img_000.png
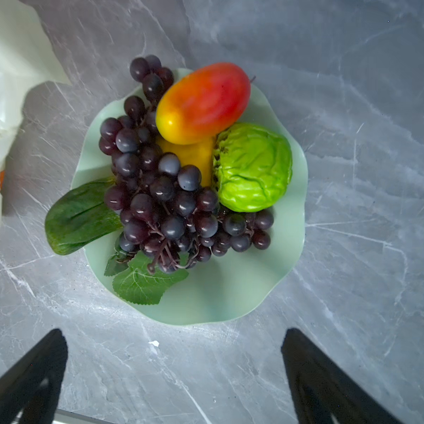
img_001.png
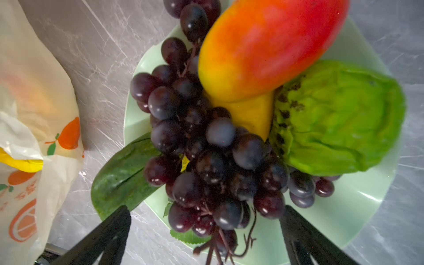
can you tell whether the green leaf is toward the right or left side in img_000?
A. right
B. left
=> B
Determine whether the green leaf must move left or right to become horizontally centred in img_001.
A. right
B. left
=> A
